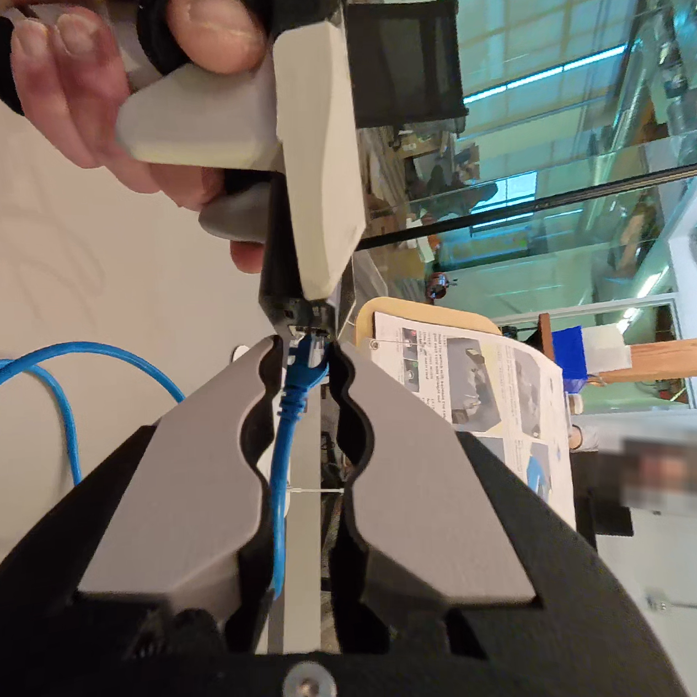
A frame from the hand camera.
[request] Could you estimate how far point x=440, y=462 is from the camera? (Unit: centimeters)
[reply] about 8.7 centimeters
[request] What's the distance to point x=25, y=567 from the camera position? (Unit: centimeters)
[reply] about 5.9 centimeters
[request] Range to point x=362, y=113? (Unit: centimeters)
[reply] about 134.2 centimeters
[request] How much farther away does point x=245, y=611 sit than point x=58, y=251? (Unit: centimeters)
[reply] about 5.5 centimeters
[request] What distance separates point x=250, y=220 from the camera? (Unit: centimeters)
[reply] about 16.7 centimeters
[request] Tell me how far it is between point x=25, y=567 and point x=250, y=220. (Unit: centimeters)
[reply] about 13.4 centimeters
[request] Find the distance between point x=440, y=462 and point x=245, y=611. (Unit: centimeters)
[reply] about 39.6 centimeters
